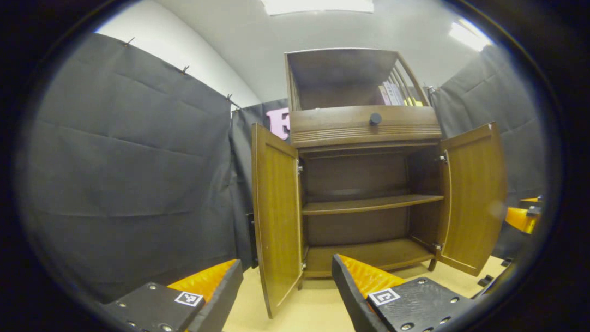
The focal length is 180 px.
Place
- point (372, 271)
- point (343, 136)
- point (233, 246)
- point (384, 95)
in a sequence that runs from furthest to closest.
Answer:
point (233, 246) → point (384, 95) → point (343, 136) → point (372, 271)

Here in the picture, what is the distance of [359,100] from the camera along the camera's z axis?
2.072 feet

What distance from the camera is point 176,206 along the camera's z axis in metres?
0.514

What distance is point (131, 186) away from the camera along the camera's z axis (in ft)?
1.144

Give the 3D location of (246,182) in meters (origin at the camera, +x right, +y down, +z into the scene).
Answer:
(-0.249, 0.098, 0.862)

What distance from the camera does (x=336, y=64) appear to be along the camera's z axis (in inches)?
20.51

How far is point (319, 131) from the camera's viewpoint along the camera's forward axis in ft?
1.314

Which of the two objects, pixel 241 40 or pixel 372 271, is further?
pixel 241 40

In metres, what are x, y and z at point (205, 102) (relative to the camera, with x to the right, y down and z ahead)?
(-0.429, -0.361, 0.722)

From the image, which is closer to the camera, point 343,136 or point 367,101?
point 343,136

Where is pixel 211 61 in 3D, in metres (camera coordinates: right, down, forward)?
(-0.524, -0.782, 0.850)

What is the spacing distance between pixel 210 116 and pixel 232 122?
0.606ft

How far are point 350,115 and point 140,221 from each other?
70.0 centimetres

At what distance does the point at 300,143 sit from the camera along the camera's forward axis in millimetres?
399

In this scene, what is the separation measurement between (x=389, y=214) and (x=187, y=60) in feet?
4.199

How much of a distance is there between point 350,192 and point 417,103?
44.6cm

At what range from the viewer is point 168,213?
18.55 inches

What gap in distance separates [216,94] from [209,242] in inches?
33.19

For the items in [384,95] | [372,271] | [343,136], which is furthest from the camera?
[384,95]

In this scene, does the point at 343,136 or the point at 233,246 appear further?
the point at 233,246

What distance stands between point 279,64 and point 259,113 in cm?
65.8

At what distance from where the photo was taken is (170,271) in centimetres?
39.4

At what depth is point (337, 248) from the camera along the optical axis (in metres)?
0.567
